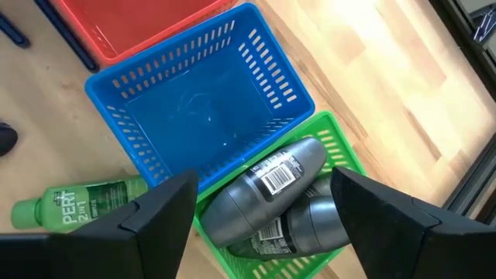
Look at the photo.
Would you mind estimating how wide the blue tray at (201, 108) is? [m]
Approximately 0.152 metres.
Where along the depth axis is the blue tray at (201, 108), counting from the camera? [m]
Approximately 0.255 metres.
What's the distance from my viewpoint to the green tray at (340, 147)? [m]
Approximately 0.239 metres.
